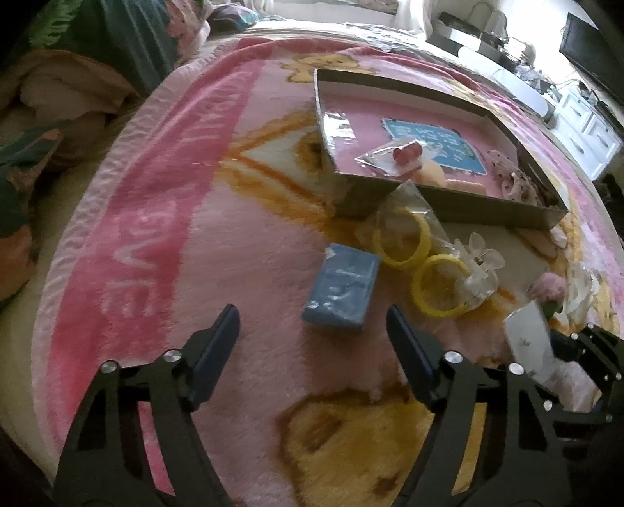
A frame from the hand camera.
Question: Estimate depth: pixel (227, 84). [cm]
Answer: 29 centimeters

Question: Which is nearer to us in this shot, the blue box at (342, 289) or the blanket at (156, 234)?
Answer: the blue box

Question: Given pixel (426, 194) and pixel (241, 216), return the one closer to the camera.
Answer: pixel (426, 194)

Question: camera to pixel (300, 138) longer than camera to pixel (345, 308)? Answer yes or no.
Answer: yes

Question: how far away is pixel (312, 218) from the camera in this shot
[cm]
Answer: 17 centimeters

